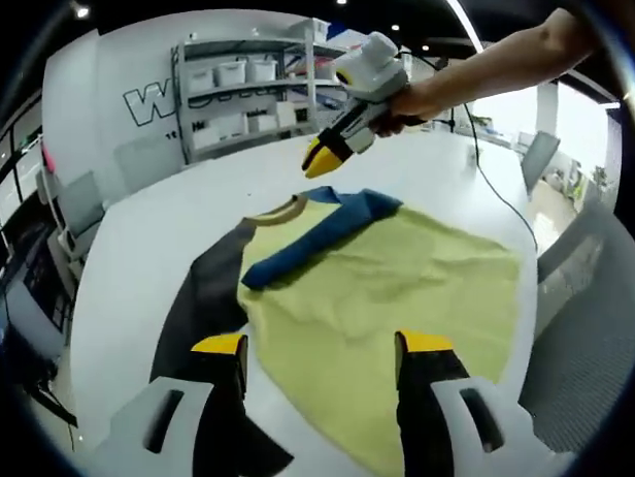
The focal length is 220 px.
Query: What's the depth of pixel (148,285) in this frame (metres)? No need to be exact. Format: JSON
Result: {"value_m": 0.26}
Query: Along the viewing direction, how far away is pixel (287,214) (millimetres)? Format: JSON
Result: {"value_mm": 385}
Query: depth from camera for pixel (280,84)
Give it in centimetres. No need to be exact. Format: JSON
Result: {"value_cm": 191}
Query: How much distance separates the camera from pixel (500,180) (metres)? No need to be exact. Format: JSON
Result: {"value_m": 0.54}
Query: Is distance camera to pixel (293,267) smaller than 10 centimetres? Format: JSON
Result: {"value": false}
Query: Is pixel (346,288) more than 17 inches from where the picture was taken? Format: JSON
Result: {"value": false}
